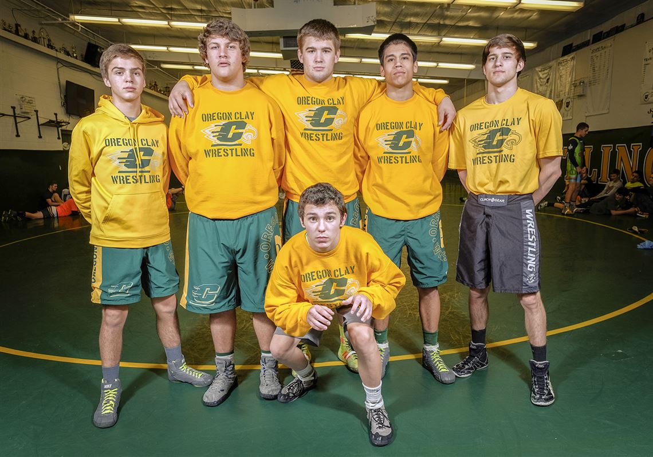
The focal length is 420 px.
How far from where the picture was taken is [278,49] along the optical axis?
1714 centimetres

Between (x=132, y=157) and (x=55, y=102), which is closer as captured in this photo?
(x=132, y=157)

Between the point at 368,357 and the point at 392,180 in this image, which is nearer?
the point at 368,357

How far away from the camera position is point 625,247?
668 centimetres

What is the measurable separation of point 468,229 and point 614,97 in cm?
1339

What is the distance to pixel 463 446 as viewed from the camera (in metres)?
2.20

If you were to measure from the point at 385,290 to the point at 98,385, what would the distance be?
2.12 m

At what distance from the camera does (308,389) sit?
9.25 ft

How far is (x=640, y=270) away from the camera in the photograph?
5.34 meters

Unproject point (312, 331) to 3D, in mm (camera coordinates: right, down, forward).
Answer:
(-85, 623, 2523)

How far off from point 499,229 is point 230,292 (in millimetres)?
1790

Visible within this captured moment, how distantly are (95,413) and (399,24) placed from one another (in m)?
14.3

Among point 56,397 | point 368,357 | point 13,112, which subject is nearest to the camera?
point 368,357

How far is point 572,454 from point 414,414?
817 millimetres

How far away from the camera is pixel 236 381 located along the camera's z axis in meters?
2.88

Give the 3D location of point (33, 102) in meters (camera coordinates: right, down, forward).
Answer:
(-8.36, -3.58, 11.93)

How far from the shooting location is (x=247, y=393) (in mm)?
2781

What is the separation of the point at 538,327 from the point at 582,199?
10.6 metres

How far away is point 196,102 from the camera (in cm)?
261

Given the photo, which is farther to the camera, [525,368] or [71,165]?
[525,368]

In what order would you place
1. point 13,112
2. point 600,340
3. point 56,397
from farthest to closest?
point 13,112 > point 600,340 > point 56,397

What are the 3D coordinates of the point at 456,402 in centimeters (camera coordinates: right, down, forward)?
(82, 109, 262)

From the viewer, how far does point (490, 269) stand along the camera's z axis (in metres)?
2.83
